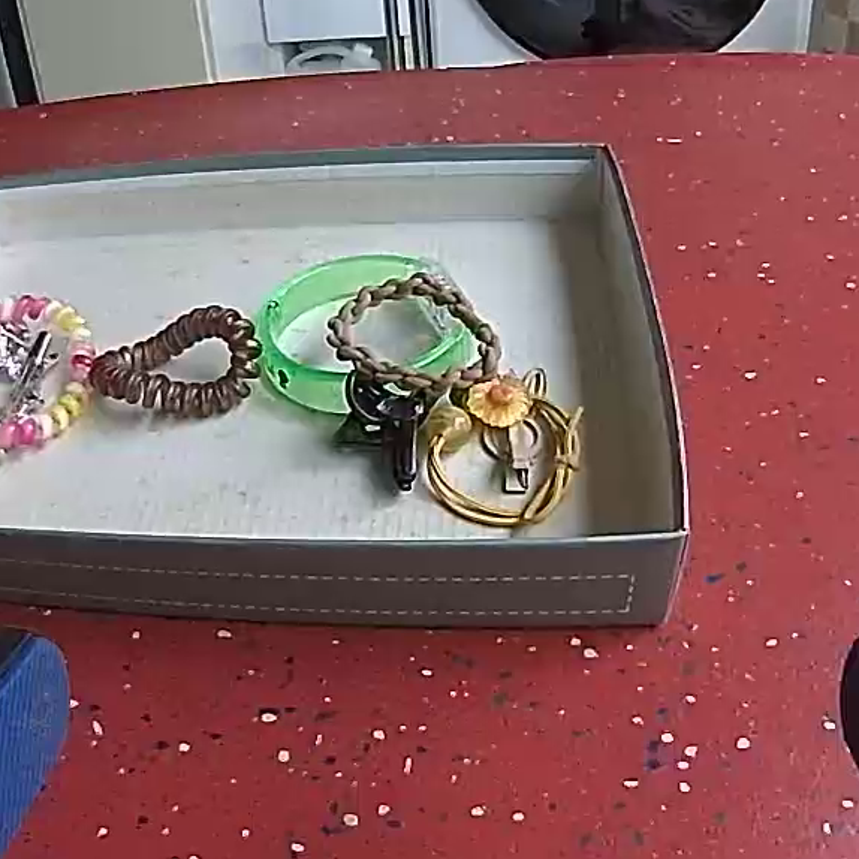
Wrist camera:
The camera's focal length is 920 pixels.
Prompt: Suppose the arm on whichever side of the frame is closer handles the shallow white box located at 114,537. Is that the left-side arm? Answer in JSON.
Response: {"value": "yes"}

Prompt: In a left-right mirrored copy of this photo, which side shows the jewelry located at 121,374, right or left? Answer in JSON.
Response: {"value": "right"}

